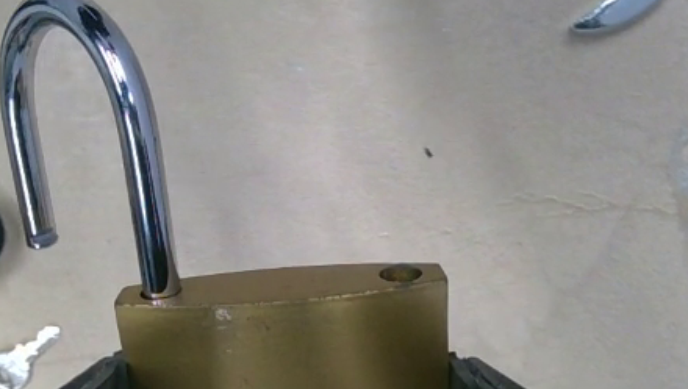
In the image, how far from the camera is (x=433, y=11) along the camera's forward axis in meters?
0.266

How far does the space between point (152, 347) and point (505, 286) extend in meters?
0.170

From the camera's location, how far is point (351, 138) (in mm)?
272

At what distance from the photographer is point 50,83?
0.935 feet

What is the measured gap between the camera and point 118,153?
0.283m

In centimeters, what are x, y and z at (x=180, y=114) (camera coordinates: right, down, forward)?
(-6.8, -3.3, 27.9)

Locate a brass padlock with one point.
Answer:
(286, 385)

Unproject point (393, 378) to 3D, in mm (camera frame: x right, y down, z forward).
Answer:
(10, 37, 136)

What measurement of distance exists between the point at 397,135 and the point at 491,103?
0.123 ft

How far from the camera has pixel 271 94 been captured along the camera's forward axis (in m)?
0.275

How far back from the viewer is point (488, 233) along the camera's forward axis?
26.9cm

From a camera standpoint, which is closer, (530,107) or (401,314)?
(401,314)

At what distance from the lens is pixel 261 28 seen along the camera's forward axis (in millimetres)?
274

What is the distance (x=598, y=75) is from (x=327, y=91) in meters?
0.102

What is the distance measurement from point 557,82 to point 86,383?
0.204 metres

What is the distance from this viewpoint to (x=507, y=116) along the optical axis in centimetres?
26.5

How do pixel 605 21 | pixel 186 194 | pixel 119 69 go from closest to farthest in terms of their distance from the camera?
pixel 119 69, pixel 605 21, pixel 186 194

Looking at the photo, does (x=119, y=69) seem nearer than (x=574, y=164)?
Yes
